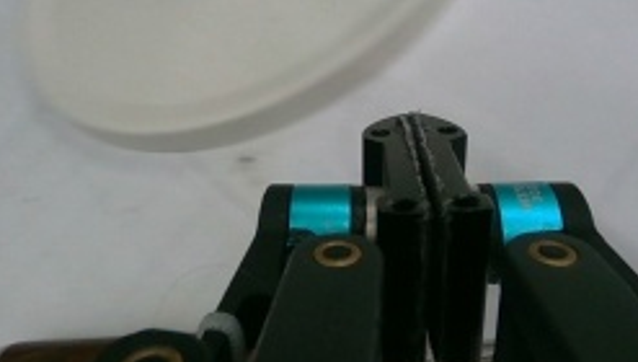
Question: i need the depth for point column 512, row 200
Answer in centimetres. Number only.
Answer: 7.7

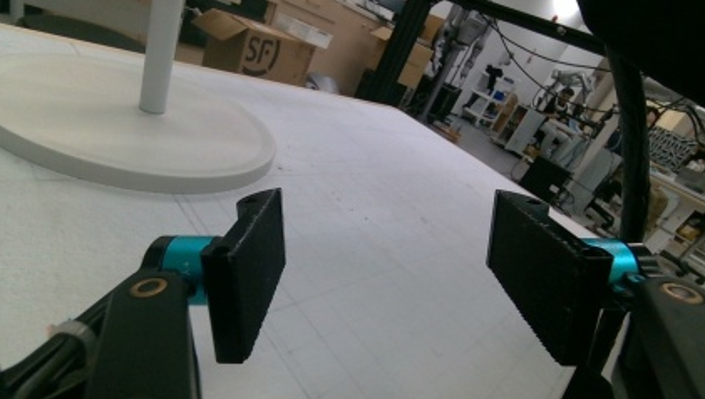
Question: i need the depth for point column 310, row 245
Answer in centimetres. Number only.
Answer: 25.3

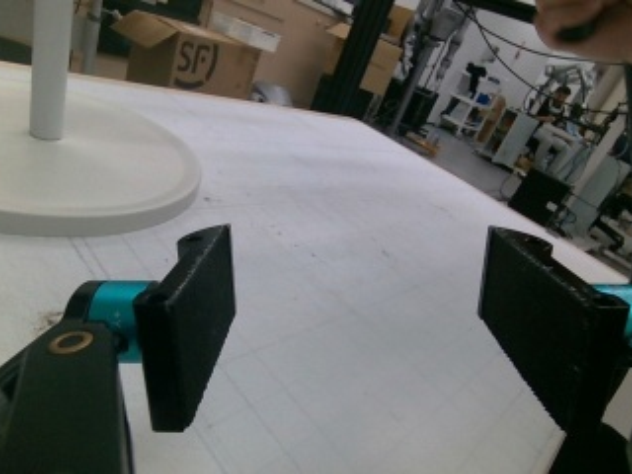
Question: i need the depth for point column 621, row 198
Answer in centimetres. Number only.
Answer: 333.1

